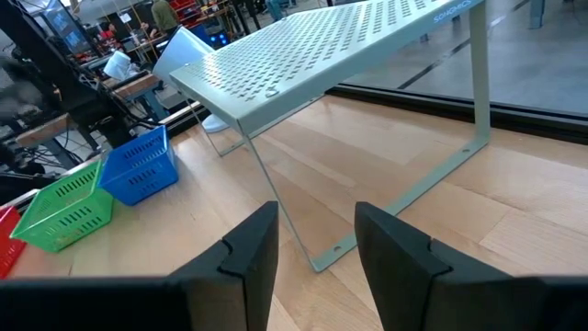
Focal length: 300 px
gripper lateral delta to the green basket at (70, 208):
left 32.2 centimeters
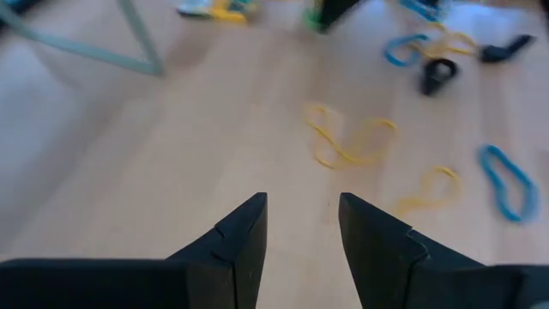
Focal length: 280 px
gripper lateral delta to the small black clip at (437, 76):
right 17.2 centimeters
